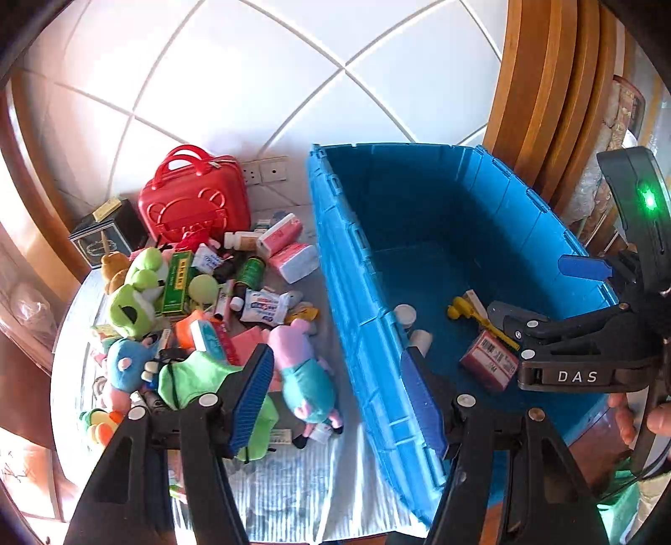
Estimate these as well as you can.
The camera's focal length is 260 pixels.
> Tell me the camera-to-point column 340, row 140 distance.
about 465 mm
